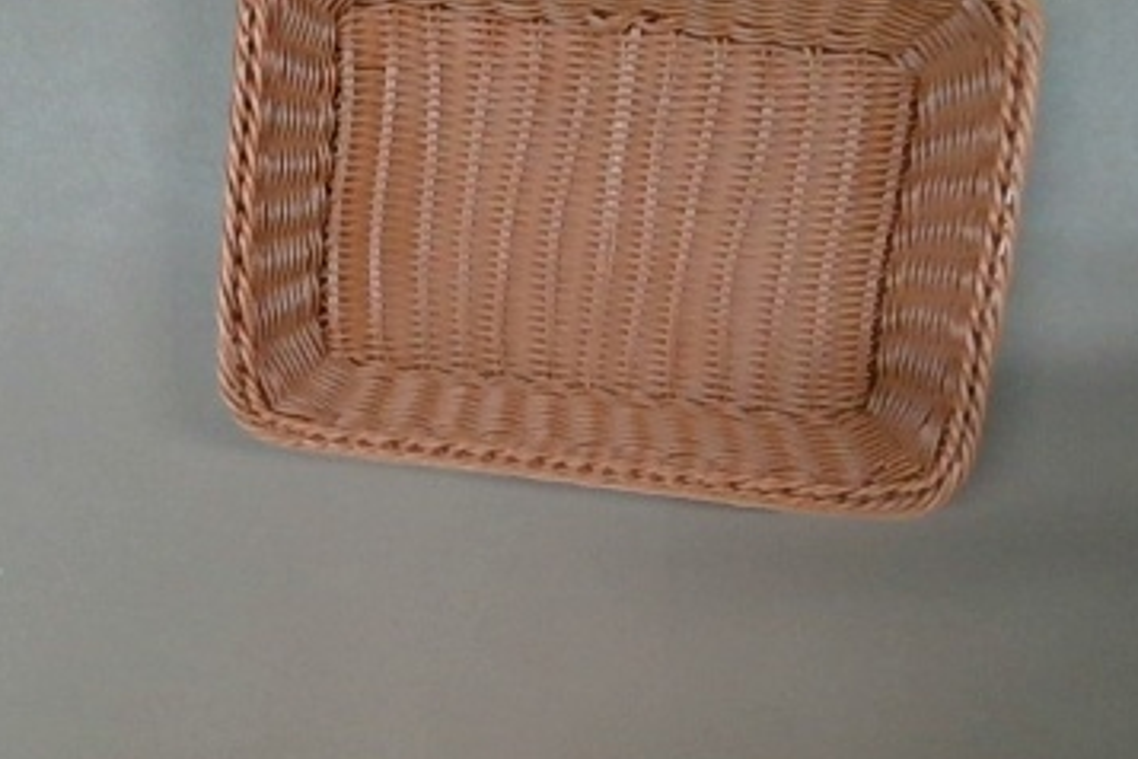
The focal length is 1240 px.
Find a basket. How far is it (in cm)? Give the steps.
Position in the image: (623, 199)
Edges: (231, 155), (1009, 245)
Size in pixels = √((1009 − 231)² + (245 − 155)²) = 783 px
Real size ≈ 34.2 cm
Distance = focal length × real size ÷ size in pixels = 1240 × 34.2 ÷ 783 = 54.2 cm
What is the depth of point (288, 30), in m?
0.555
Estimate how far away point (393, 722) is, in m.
0.649
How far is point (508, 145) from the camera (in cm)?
59.4
